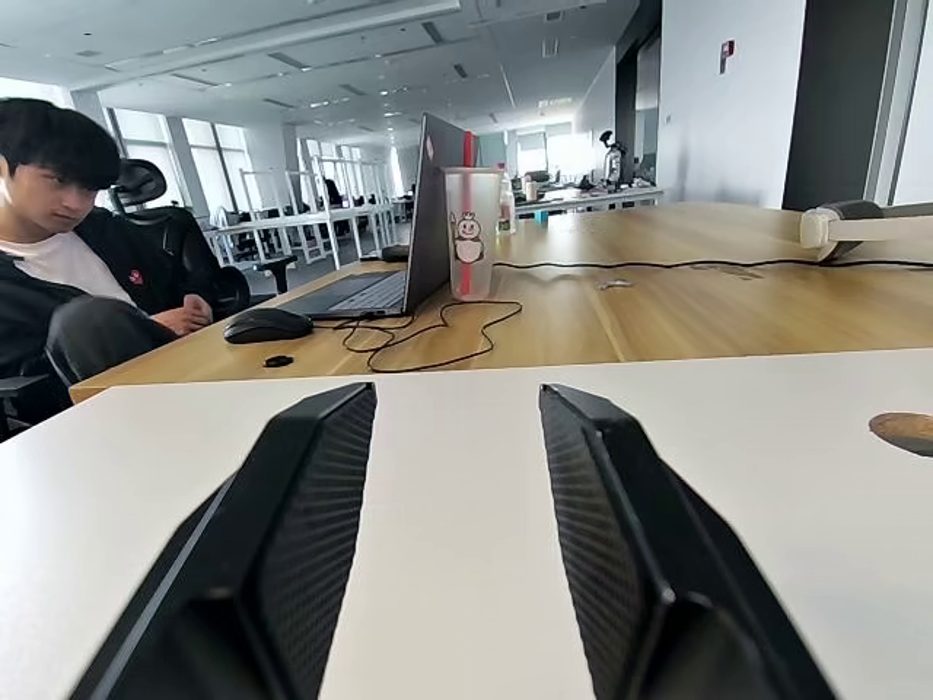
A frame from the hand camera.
Q: The cup at (470,232) and the wooden desk at (700,305): which one is nearer to the camera?
A: It looks like the wooden desk is nearer.
Q: Can you estimate how long the cup at (470,232) is?
A: 164mm.
Q: What width must the gripper clear to close on the cup at (470,232)?
A: Something like 65mm.
